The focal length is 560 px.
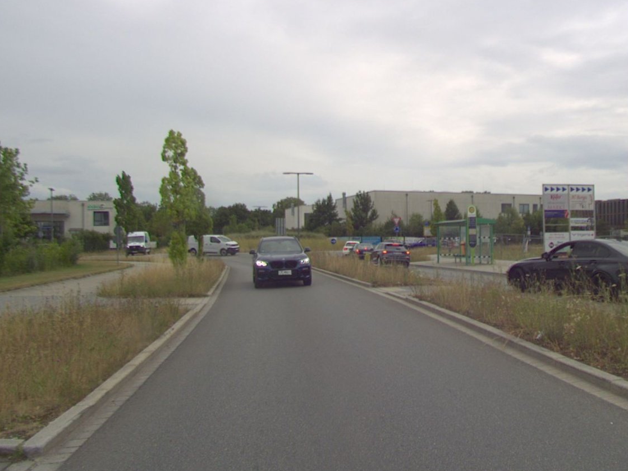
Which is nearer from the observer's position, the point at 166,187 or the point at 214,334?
the point at 214,334

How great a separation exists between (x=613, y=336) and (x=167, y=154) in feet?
68.8

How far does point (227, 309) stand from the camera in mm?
13540

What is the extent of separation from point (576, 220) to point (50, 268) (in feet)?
88.6

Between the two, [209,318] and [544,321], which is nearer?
[544,321]

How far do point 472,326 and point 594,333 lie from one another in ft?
7.73

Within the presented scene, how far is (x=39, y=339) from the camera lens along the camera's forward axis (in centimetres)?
839

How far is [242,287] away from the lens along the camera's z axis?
21.3 meters

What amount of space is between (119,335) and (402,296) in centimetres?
735

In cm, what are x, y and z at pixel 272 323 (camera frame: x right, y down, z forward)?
(-72, 155, 1036)

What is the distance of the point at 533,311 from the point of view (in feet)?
24.6

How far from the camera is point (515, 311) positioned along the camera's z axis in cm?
848

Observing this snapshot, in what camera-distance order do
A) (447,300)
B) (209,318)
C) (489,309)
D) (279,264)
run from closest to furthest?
(489,309) < (447,300) < (209,318) < (279,264)

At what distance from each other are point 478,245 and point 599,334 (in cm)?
2591

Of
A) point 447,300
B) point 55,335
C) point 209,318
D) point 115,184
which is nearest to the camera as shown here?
point 55,335

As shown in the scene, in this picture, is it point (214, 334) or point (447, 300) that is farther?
point (447, 300)

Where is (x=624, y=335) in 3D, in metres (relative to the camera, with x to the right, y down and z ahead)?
(3.41, 1.08, 5.74)

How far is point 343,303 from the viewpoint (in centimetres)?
1323

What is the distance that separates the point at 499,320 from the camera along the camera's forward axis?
829cm

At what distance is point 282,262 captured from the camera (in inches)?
738

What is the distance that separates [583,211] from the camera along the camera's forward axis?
65.2 feet

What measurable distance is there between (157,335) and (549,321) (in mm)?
5832

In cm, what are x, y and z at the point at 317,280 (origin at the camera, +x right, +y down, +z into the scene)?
(21, 180, 2278)
